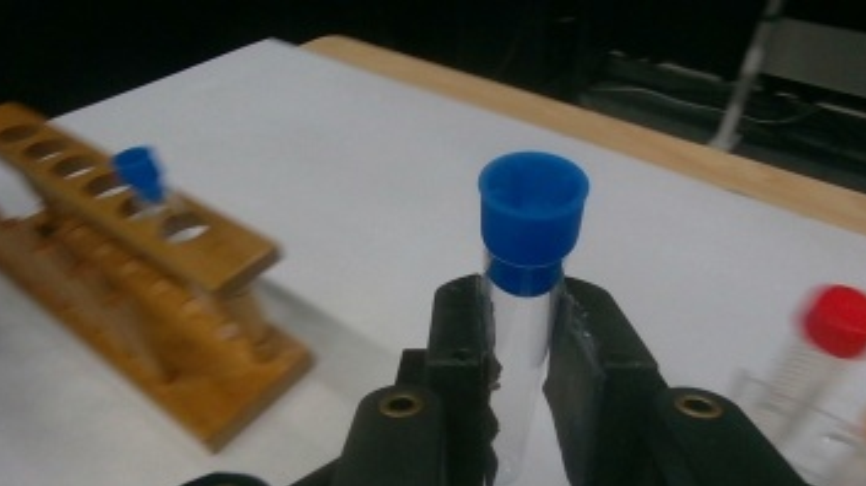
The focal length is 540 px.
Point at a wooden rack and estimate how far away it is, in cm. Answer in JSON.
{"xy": [143, 278], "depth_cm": 31.8}
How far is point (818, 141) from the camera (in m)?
1.703
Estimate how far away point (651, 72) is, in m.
2.080
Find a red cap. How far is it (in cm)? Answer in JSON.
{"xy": [842, 320], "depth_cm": 14.8}
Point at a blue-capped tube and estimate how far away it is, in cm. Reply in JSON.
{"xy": [533, 182], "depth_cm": 6.9}
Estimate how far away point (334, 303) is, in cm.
32.6
